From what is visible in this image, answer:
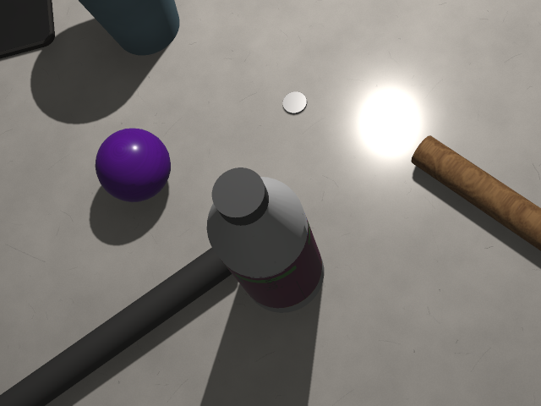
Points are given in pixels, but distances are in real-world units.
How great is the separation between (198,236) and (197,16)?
0.679 ft

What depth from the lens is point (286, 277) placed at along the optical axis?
470 millimetres

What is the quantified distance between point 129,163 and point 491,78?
291 mm

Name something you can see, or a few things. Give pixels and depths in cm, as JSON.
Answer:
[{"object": "coin", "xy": [294, 102], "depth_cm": 60.6}, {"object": "ball", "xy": [133, 165], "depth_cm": 55.1}, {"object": "bottle", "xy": [265, 240], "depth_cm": 43.0}]

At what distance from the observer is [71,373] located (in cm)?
53.3

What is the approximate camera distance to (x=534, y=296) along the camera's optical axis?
51.7 cm

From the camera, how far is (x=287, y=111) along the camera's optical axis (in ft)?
1.981

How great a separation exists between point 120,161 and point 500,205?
0.909ft

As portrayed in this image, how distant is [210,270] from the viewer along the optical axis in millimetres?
541

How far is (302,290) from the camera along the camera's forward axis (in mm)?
510

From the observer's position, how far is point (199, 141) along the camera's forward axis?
610 millimetres

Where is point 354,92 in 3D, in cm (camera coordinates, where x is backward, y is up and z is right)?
(-60.2, 9.0, 6.9)

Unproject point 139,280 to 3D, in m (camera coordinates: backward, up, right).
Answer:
(-0.574, -0.060, -0.101)

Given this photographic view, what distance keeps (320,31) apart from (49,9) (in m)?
0.252

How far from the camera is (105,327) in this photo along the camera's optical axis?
539mm
